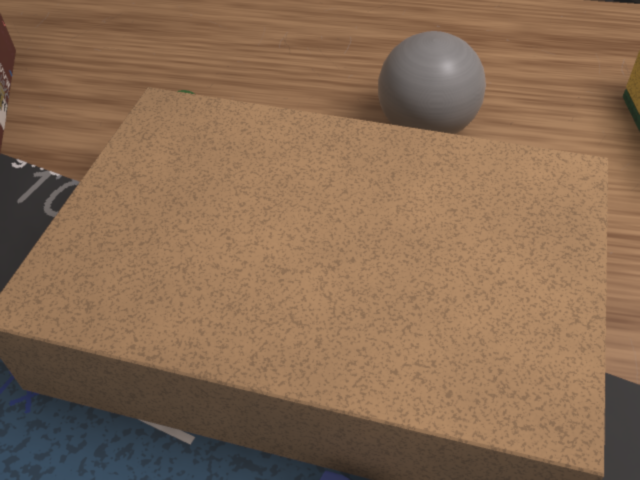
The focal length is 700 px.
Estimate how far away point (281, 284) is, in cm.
26.0
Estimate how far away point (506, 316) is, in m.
0.248
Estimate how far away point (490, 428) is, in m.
0.220
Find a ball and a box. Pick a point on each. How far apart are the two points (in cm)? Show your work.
Ball: pixel (432, 83), depth ≈ 34.3 cm
Box: pixel (328, 292), depth ≈ 25.7 cm
Gap across the image ≈ 11.0 cm
Depth gap = 34.3 - 25.7 = 8.6 cm
Total distance = √(gap across the image² + depth gap²) = √(11.0² + 8.6²) = 14.0 cm
